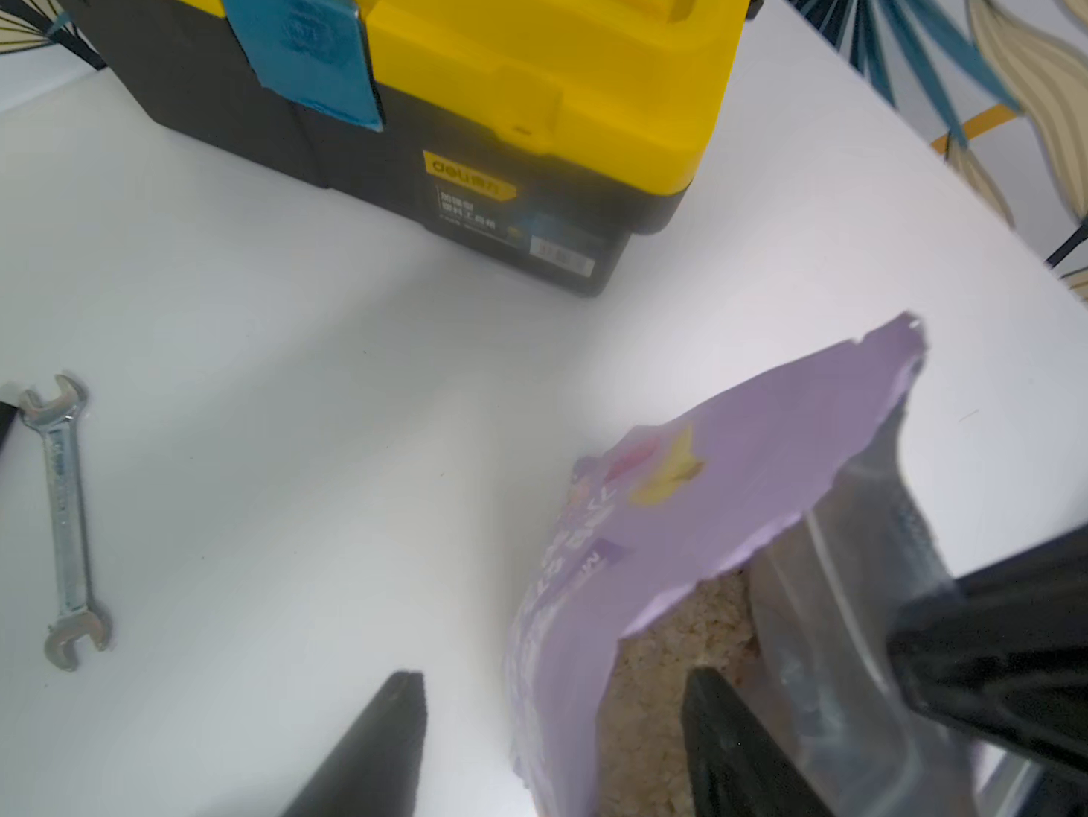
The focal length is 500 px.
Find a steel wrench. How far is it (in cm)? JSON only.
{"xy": [49, 418], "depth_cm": 28.2}
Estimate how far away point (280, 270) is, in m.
0.33
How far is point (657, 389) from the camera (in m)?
0.34
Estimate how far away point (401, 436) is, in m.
0.31
